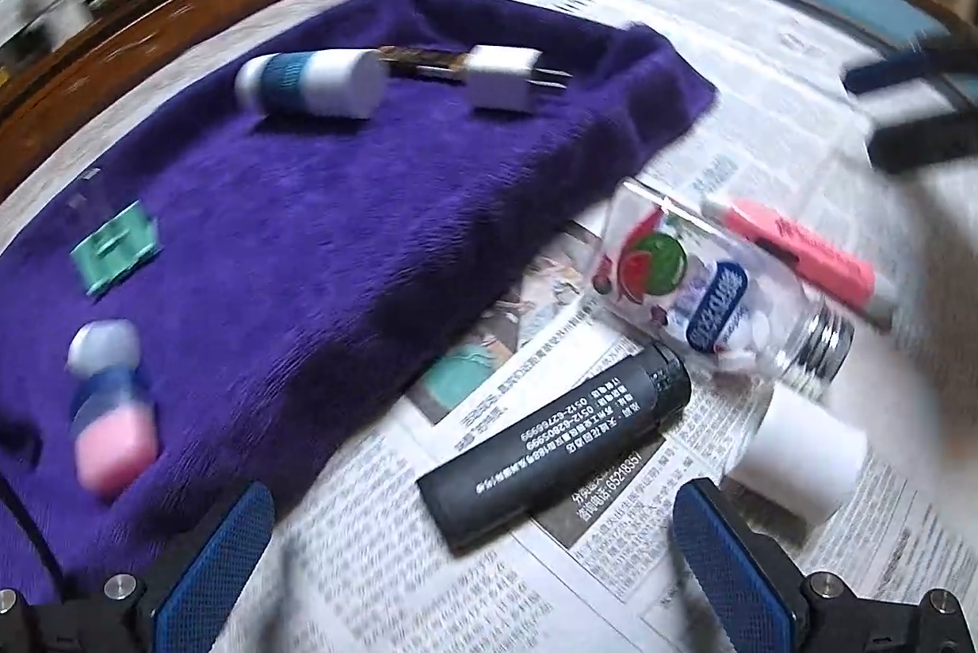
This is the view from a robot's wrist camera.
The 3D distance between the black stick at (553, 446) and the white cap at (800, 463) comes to 0.063 meters.
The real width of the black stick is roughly 0.023 meters.
